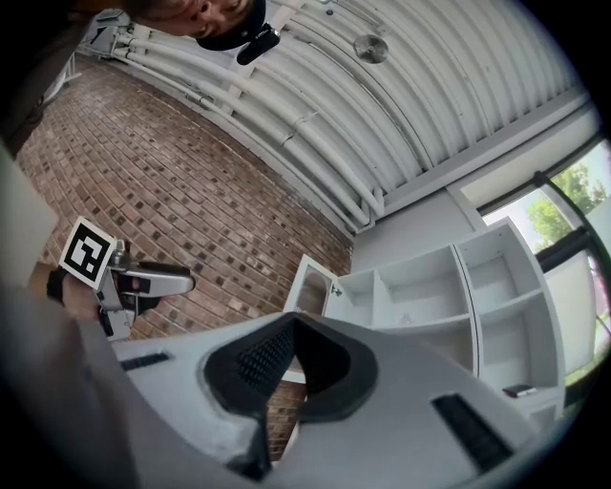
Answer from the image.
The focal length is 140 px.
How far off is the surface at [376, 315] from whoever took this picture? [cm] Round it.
It's 58 cm away.
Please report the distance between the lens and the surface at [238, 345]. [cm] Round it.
Roughly 6 cm from the viewpoint.
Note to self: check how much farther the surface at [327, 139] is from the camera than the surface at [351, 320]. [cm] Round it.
25 cm farther.
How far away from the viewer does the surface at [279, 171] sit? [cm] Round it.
It's about 115 cm away.
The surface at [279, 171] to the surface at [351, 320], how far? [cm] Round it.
Roughly 129 cm in a straight line.
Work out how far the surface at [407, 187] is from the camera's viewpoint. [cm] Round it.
Roughly 115 cm.
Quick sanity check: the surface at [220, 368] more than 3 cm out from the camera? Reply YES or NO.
YES
